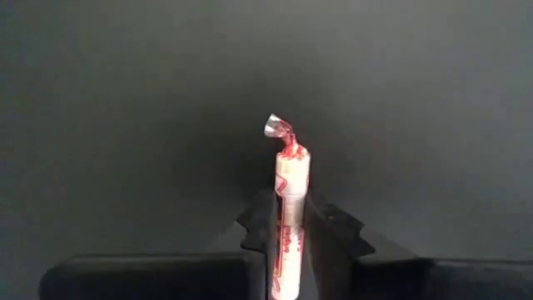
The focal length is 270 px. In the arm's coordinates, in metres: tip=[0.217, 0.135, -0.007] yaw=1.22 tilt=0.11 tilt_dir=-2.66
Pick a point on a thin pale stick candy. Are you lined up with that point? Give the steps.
Thin pale stick candy: at (291, 178)
Spot straight below the gripper: (293, 196)
Error right in the image ~ -0.002 m
Error up in the image ~ 0.014 m
Image right, in the arm's axes = (cos(yaw), sin(yaw)) = (cos(1.22), sin(1.22)) = (0.344, 0.939)
Image up, in the arm's axes = (-sin(yaw), cos(yaw)) = (-0.939, 0.344)
Move = error right * image right + error up * image up = -0.002 * (0.344, 0.939) + 0.014 * (-0.939, 0.344) = (-0.014, 0.003) m
New position = tip + move = (0.217, 0.135) + (-0.014, 0.003) = (0.203, 0.138) m
Length of the move = sqrt((-0.014)**2 + 0.003**2) = 0.014 m
Lined up (within 0.02 m)? 0.014 < 0.02, so yes
